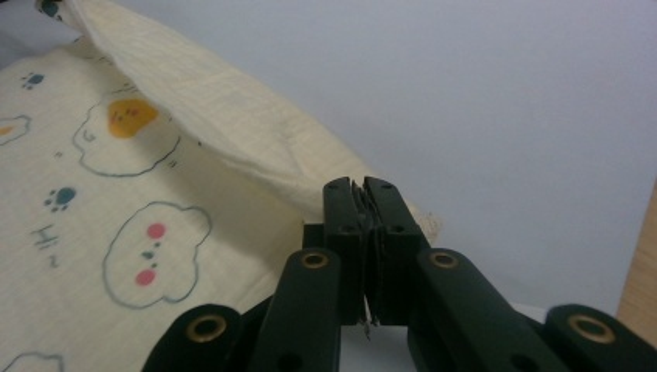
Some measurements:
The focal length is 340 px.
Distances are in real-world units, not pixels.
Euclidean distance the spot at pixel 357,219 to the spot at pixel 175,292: 4.2 inches
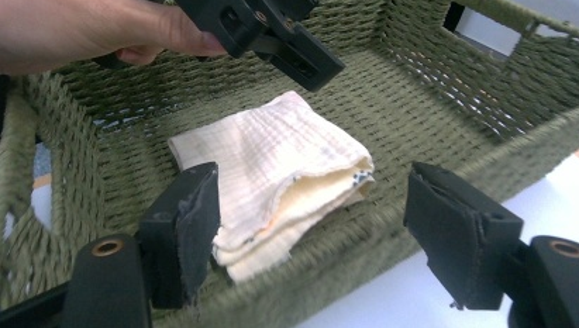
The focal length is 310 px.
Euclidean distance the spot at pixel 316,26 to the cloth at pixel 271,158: 7.3 inches
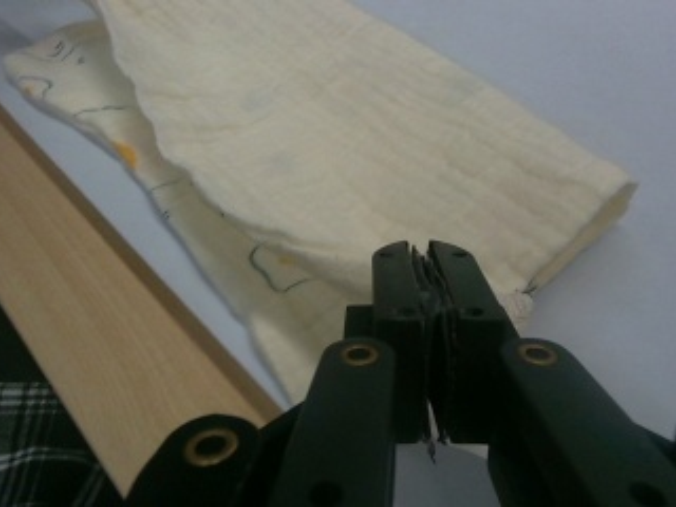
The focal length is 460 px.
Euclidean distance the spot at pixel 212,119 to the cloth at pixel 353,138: 2.7 inches
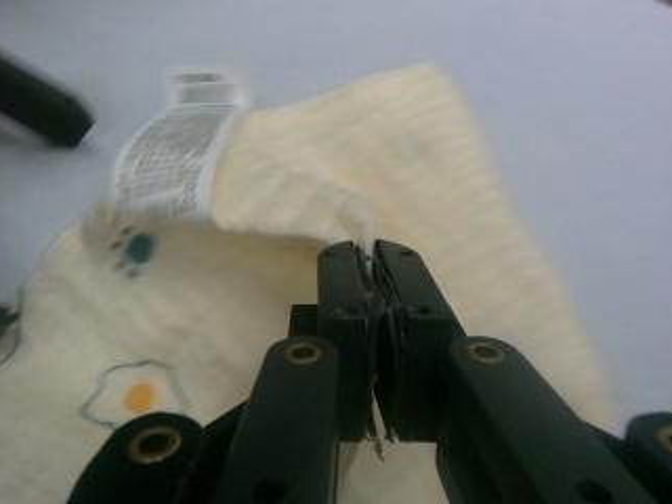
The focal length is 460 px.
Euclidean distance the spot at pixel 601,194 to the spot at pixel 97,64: 9.7 inches
